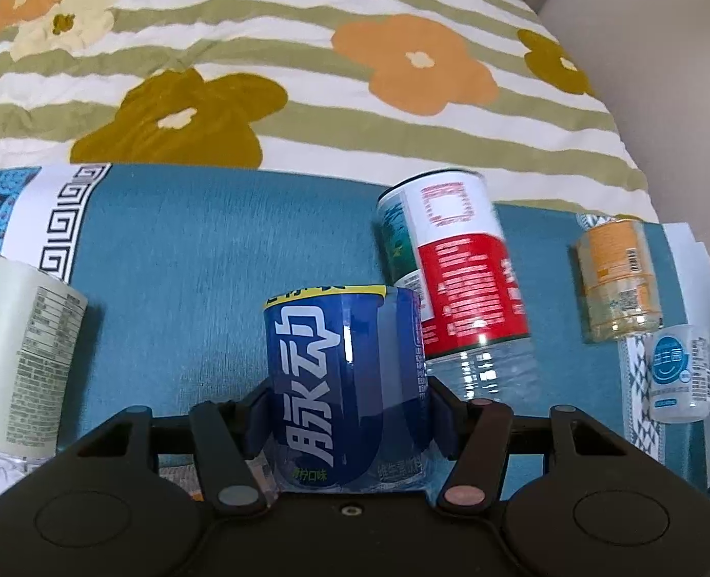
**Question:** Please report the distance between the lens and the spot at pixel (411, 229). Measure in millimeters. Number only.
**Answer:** 180

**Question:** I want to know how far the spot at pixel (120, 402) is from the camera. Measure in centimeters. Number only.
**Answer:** 16.3

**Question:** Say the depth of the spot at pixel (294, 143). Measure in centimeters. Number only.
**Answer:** 44.6

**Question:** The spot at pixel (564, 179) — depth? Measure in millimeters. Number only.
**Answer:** 504

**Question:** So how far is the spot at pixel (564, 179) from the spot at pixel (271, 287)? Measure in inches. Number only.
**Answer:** 19.7

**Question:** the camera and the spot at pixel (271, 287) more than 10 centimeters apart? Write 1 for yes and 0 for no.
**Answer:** 1

